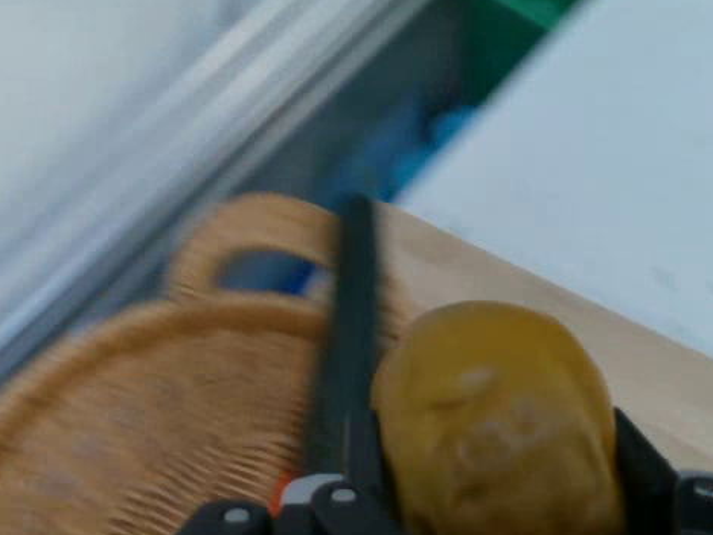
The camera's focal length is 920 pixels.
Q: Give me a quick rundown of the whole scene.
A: A gripper with dark jaws is at the bottom of the frame, with a lumpy rounded object at its jaws. A round container with a loop handle sits at lower left, with a pale flat surface at upper right and a blurry metallic edge at upper left. The shot has noticeable motion blur.
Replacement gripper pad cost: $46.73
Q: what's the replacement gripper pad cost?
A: The replacement gripper pad costs $46.73.
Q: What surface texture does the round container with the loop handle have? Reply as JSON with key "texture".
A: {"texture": "woven"}
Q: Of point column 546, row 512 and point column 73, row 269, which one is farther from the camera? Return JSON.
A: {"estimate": "point column 73, row 269"}
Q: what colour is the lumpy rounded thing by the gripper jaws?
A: It's a yellowish brown.
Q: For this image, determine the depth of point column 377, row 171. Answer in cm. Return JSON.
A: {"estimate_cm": 85.0}
